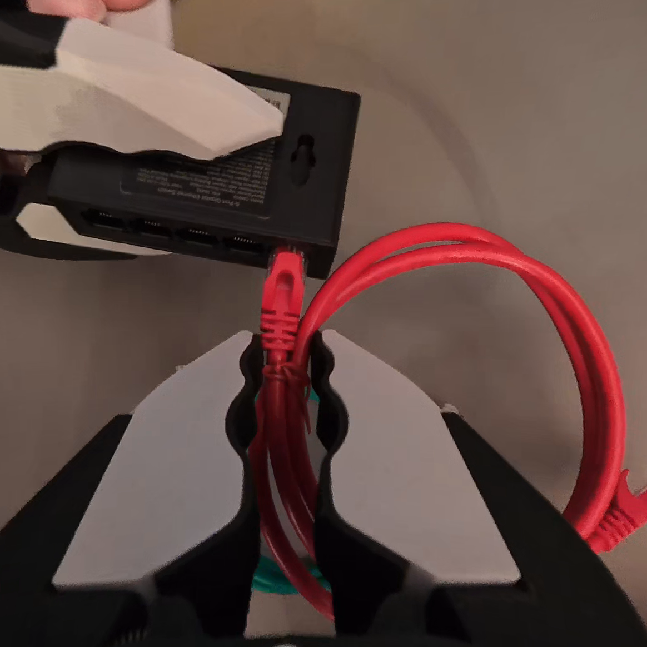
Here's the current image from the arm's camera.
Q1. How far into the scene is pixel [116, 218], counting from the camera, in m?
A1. 0.136

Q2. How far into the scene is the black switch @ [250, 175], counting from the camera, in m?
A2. 0.131

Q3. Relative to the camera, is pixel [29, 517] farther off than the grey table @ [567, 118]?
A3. no

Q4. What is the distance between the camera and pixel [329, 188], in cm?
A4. 13.3

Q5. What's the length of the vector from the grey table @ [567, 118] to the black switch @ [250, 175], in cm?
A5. 16.1

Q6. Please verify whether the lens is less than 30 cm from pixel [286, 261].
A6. yes

